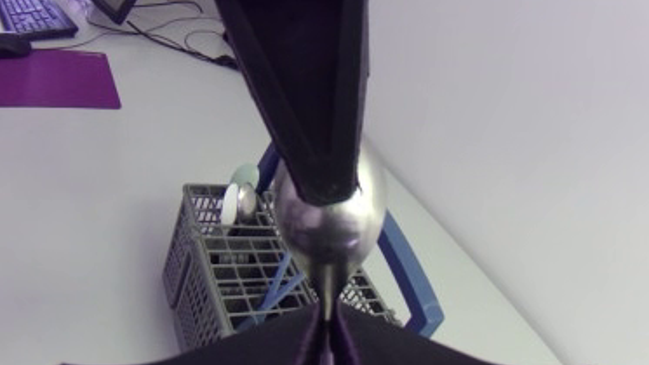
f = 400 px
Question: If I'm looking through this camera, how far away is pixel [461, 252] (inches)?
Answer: 29

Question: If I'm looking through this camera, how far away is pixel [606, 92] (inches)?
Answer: 22

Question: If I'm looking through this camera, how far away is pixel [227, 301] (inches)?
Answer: 10

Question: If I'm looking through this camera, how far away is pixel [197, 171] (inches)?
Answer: 22

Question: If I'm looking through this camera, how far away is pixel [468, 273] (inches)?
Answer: 27

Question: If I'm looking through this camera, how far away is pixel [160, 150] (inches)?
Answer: 22

